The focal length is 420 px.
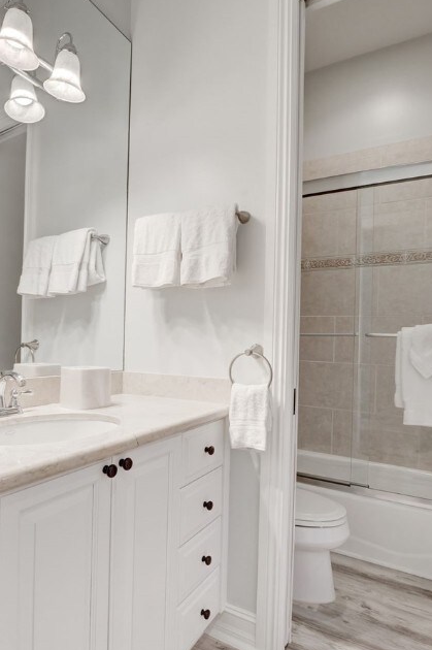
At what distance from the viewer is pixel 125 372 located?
1.84 metres

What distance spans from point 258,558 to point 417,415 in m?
1.27

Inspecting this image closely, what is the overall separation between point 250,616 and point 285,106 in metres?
1.85

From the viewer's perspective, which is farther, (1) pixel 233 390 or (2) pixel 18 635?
(1) pixel 233 390

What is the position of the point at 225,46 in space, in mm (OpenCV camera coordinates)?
(34, -1077, 1677)

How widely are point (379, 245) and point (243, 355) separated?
1.49 meters

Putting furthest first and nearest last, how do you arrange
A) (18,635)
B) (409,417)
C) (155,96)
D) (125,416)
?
(409,417), (155,96), (125,416), (18,635)

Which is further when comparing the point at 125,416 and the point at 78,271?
the point at 78,271

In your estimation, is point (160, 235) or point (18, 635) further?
point (160, 235)

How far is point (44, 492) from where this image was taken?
802mm

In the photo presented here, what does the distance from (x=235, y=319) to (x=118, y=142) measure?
38.2 inches

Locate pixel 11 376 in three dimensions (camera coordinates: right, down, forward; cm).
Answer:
(-64, 16, 128)

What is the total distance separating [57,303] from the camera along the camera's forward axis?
1.60 m

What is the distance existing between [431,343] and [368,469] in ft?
2.70

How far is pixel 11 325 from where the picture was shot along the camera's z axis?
4.60ft

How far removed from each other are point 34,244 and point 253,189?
32.3 inches

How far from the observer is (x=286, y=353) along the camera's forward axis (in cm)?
149

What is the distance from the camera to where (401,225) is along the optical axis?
2546 millimetres

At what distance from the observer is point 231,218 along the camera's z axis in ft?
4.95

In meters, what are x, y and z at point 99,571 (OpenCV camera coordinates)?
(-0.27, 0.57, 0.93)

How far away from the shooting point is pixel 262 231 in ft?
5.09

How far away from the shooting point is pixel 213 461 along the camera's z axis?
56.9 inches

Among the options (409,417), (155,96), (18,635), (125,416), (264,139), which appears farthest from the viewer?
(409,417)
